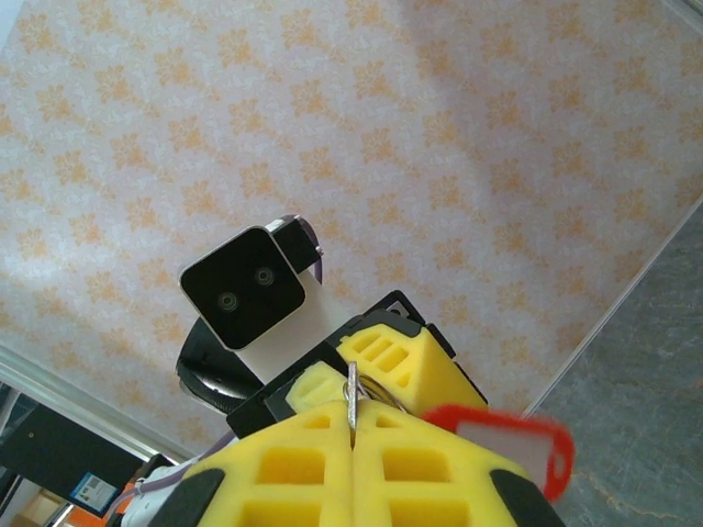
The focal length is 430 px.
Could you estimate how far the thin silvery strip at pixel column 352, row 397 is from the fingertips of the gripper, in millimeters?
Around 10 mm to the thin silvery strip at pixel column 352, row 397.
